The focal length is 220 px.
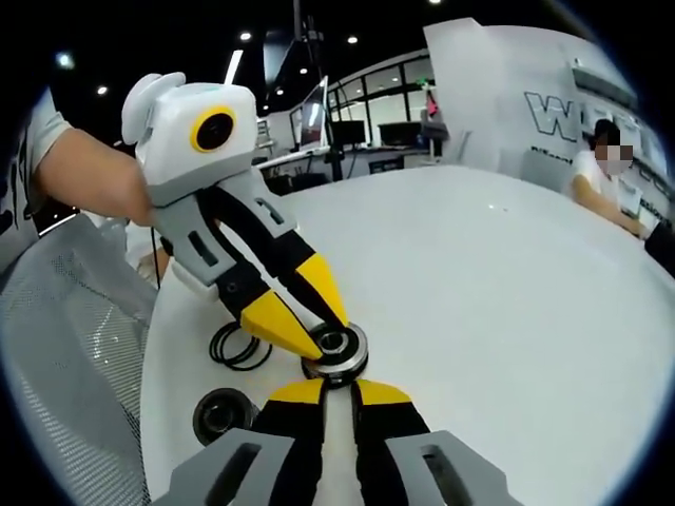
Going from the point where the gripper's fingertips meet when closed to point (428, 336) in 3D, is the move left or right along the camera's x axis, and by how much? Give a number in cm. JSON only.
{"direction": "right", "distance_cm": 5.7}

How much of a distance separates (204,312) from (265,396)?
12.3 cm

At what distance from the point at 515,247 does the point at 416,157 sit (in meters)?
1.750

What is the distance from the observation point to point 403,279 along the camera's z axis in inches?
7.71

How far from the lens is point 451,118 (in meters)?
1.403

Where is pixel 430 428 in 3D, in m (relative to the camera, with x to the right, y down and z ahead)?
(0.048, 0.086, 0.088)

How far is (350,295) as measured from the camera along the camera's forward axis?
7.44 inches

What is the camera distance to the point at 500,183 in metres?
0.478

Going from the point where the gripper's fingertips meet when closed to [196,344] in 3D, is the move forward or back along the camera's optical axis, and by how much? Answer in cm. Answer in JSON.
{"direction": "forward", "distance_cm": 3.3}

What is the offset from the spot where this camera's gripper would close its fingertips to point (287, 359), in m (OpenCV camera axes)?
(-0.040, 0.002, 0.015)

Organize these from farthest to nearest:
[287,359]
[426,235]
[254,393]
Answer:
[426,235] > [287,359] > [254,393]

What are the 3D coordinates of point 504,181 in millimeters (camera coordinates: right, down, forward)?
(496, -257, 500)

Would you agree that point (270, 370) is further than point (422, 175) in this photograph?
No

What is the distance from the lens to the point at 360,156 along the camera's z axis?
1.672m

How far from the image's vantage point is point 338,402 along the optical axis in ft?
0.365

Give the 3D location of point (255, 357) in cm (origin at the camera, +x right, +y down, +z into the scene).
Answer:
(-6.1, 6.6, 14.4)

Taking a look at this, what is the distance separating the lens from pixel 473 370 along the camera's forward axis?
0.111 metres

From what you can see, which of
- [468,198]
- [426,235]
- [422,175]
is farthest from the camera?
[422,175]

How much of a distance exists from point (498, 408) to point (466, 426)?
2.3cm

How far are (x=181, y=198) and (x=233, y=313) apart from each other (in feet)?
0.248

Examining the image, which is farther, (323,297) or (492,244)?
(492,244)

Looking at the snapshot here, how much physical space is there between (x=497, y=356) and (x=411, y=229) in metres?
0.201

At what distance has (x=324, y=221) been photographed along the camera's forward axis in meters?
0.342

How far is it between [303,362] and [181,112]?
154mm

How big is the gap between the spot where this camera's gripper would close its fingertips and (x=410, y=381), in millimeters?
40

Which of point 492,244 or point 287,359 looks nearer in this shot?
point 287,359

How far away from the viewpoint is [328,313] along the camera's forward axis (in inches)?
5.19
